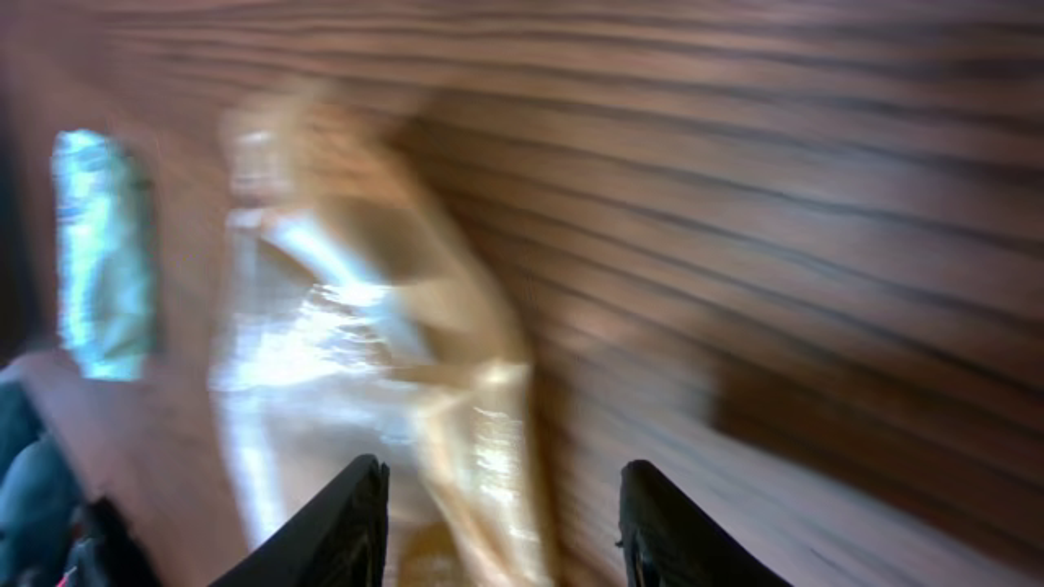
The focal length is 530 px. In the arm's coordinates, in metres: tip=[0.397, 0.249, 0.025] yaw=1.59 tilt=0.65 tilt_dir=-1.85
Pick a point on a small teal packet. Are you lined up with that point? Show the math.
Small teal packet: at (106, 304)
Where the gripper would land, going straight down: (602, 415)
Offset right in the picture ~ -0.276 m
Offset up in the picture ~ -0.017 m (measured in the arm's xy plane; from this camera angle, the point appears above the landing spot)
Picture right, in the arm's axes = (cos(yaw), sin(yaw)) = (cos(1.59), sin(1.59)) = (-0.019, 1.000)
Picture up, in the arm's axes = (-sin(yaw), cos(yaw)) = (-1.000, -0.019)
Move = offset right * picture right + offset up * picture up = -0.276 * (-0.019, 1.000) + (-0.017) * (-1.000, -0.019) = (0.022, -0.276) m
Goal = tip + move = (0.397, 0.249) + (0.022, -0.276) = (0.419, -0.027) m
Distance to move = sqrt(0.022**2 + (-0.276)**2) = 0.277 m
Lined up (within 0.02 m)? 0.277 >= 0.02, so no
